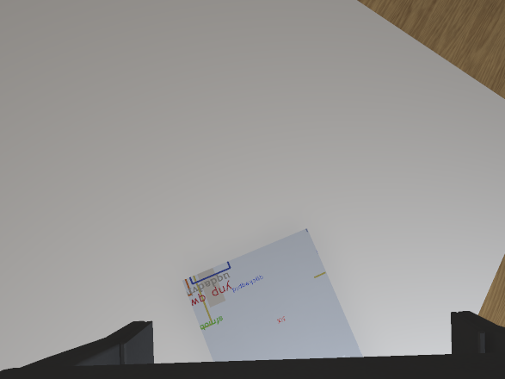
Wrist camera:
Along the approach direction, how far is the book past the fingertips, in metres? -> 0.267
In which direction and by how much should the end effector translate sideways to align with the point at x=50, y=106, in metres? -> left by 0.276
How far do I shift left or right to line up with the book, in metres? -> left by 0.030
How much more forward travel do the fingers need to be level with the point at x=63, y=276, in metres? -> 0.259
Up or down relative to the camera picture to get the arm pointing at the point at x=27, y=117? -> up
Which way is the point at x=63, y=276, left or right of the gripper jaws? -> left
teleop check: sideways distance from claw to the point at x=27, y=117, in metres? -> left by 0.297
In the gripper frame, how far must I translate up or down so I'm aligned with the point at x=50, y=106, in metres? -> up by 0.158
